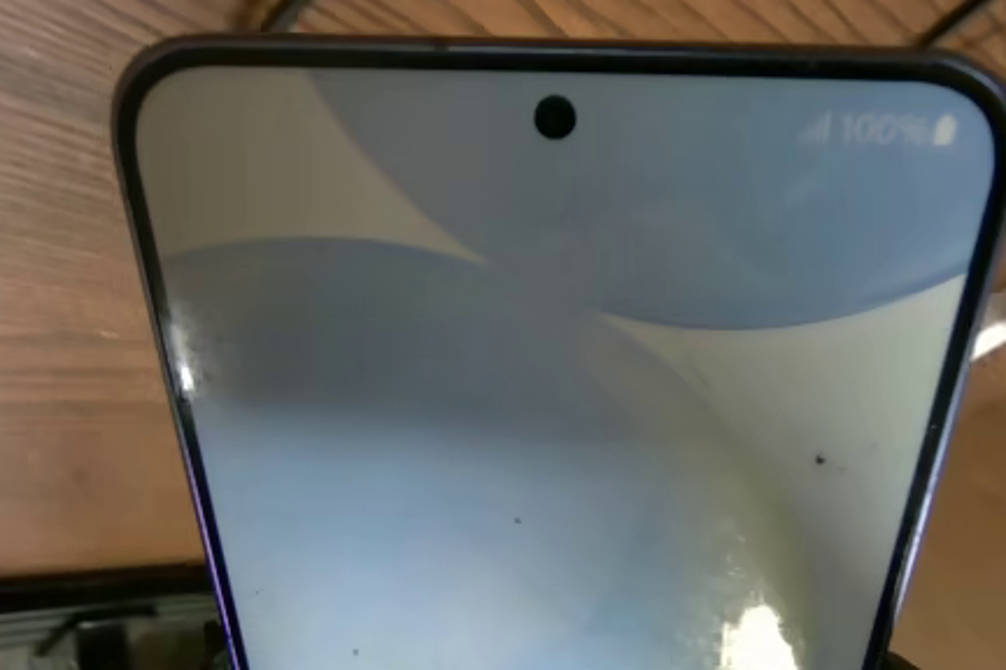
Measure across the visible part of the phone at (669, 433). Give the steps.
Physical size ≈ 7.5 cm
Opposite edges: (180, 433), (948, 433)
Size in pixels = 948 − 180 = 768 px
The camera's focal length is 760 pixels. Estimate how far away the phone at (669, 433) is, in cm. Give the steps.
Distance from the camera = focal length × physical size ÷ size in pixels = 760 × 7.5 ÷ 768 = 7.4 cm
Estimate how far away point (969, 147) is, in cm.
6.1
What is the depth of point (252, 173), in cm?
6.4
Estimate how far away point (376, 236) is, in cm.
6.6
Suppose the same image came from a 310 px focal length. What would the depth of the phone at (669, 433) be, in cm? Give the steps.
Distance from the camera = focal length × physical size ÷ size in pixels = 310 × 7.5 ÷ 768 = 3.0 cm
